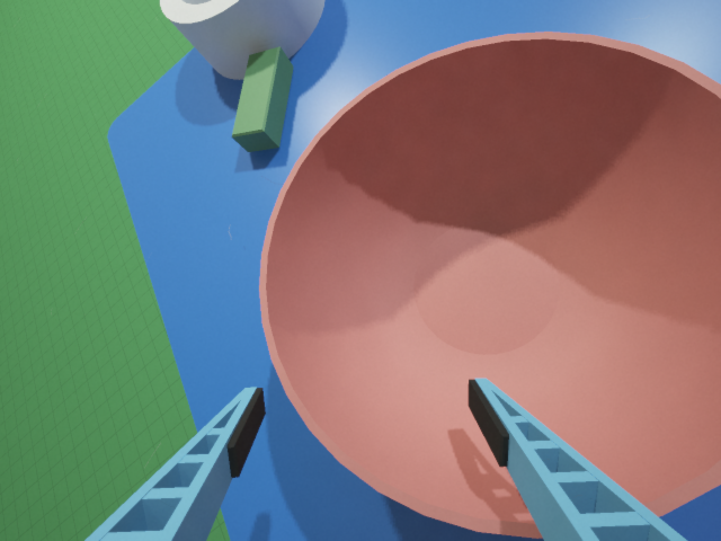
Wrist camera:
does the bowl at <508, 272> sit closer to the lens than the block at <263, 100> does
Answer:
Yes
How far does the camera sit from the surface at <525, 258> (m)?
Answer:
About 0.159 meters.
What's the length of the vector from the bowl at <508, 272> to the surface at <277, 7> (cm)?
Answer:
I get 21.7 centimeters.
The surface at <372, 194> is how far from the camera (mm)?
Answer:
Roughly 173 millimeters from the viewpoint.
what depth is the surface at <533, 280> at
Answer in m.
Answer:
Its depth is about 0.156 meters.
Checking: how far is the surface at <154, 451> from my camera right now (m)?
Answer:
Roughly 0.208 meters.
